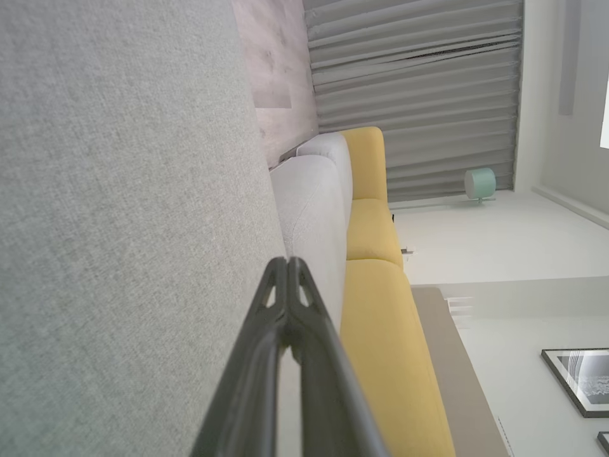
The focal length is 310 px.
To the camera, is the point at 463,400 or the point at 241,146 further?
the point at 463,400

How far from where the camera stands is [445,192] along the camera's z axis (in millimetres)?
3702

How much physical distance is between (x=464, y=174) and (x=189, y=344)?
12.983 ft

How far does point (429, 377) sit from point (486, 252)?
1.640 meters

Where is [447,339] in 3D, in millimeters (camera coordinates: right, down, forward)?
(704, 548, 1540)

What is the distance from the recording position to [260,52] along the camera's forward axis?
1.632m

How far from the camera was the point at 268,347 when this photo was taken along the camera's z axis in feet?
0.225

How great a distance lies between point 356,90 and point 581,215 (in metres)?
2.385

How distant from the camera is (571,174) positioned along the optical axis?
2970 mm

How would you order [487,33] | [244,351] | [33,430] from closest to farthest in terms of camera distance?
1. [244,351]
2. [33,430]
3. [487,33]

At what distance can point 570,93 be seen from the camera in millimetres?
2918

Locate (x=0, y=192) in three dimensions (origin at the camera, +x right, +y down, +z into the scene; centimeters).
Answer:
(-9.7, -1.2, 9.0)

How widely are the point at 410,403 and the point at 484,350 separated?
3.859 ft

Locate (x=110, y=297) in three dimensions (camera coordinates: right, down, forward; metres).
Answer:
(-0.083, 0.029, 0.125)

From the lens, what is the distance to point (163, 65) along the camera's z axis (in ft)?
0.590

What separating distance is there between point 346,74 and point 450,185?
66.78 inches

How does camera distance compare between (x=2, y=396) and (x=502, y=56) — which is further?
(x=502, y=56)

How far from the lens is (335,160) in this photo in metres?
1.750

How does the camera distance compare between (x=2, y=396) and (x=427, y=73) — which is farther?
(x=427, y=73)

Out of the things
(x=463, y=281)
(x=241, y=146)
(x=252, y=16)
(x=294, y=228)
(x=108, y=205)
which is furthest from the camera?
(x=463, y=281)

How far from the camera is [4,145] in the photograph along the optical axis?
0.092 meters

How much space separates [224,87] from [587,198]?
3572 mm

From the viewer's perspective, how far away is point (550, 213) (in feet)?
9.302
